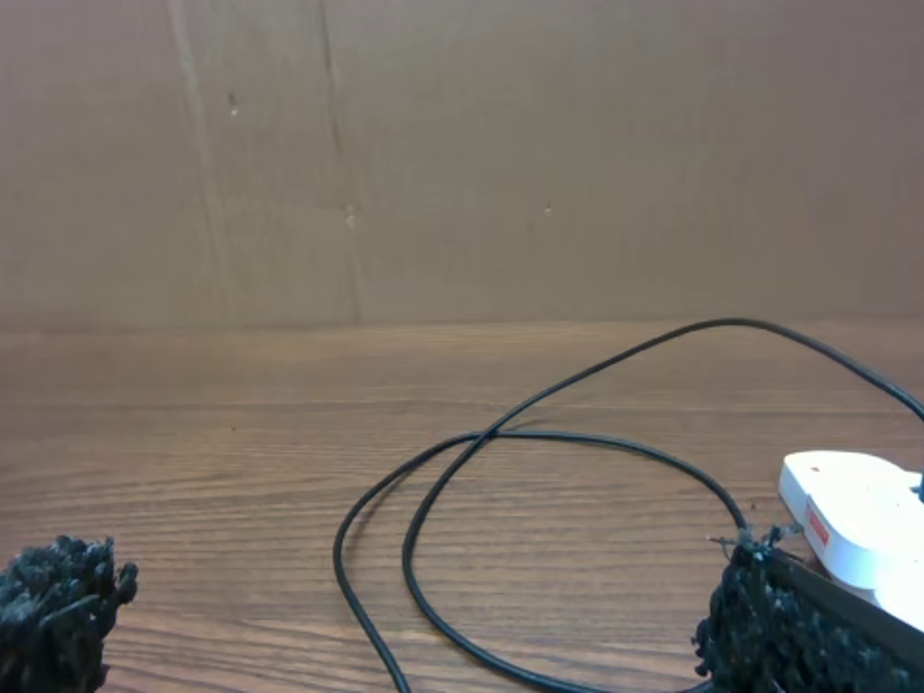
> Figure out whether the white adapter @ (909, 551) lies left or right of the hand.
My answer: right.
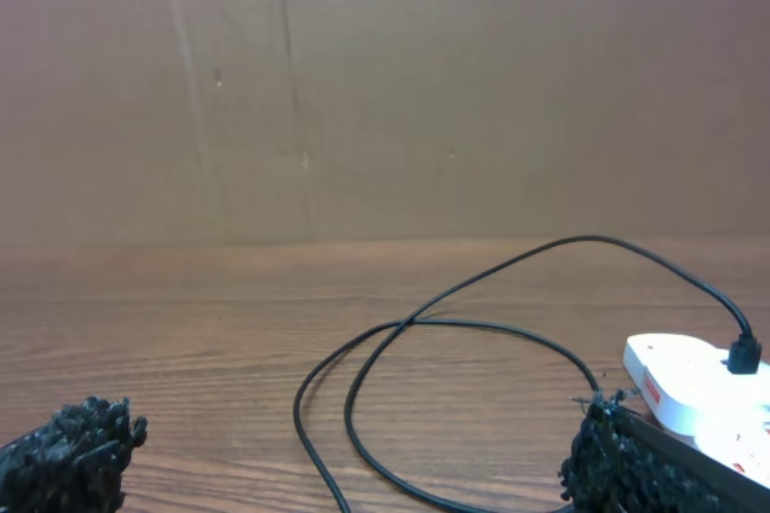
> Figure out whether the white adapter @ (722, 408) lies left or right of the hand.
My answer: right.
